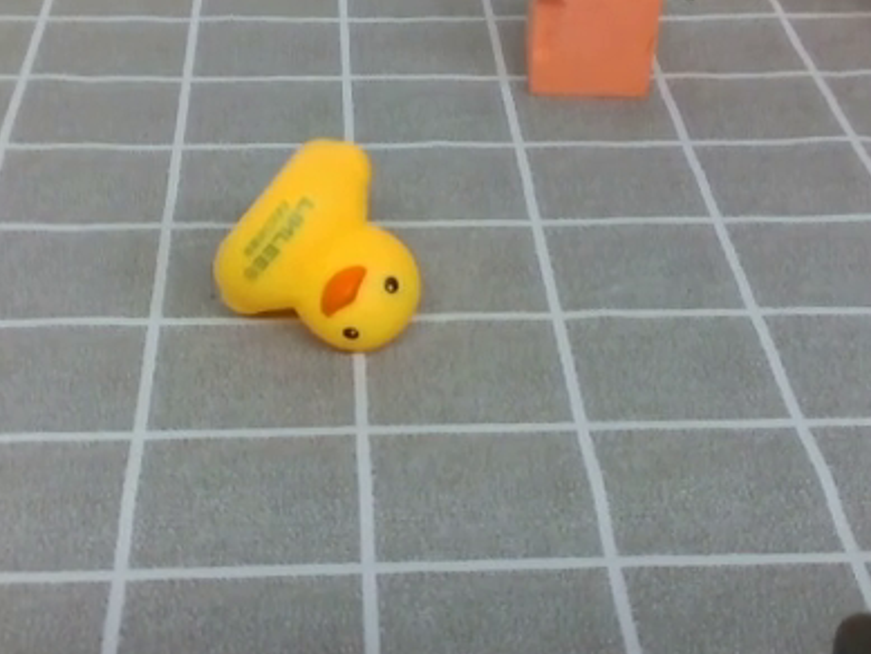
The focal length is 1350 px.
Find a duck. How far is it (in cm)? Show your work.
Location: (305, 251)
Edges: (256, 198), (410, 321)
Span in the image = √((410 - 256)² + (321 - 198)²) = 197 px
Real span ≈ 4.5 cm
Distance from the camera = focal length × real span / span in the image = 1350 × 4.5 / 197 = 30.8 cm
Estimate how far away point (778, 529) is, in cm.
27.9
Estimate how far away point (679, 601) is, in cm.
26.4
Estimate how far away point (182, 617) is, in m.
0.26
